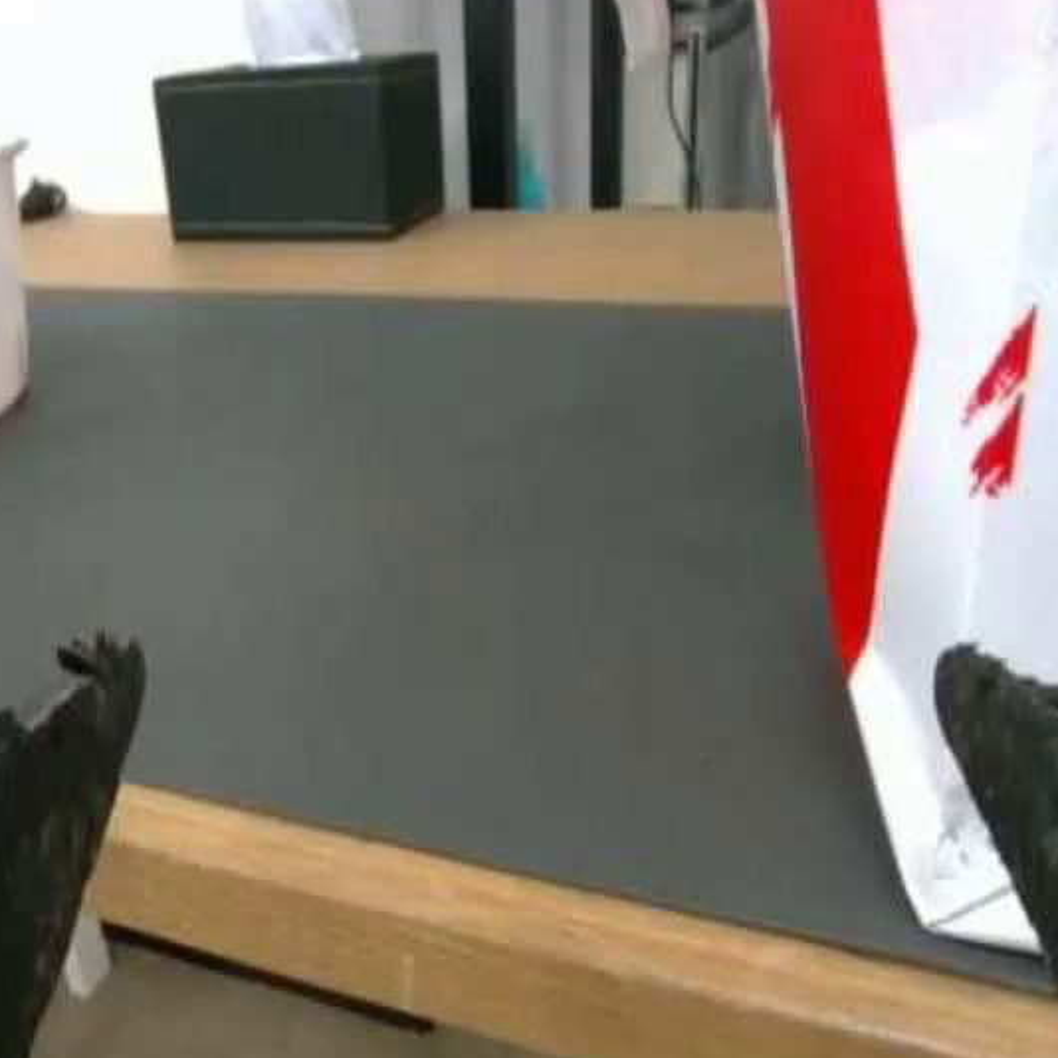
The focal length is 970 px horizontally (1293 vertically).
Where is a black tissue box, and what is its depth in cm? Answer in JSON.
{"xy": [300, 151], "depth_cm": 72.6}
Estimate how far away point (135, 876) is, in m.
0.242
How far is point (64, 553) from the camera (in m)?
0.356
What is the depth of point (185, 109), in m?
0.744
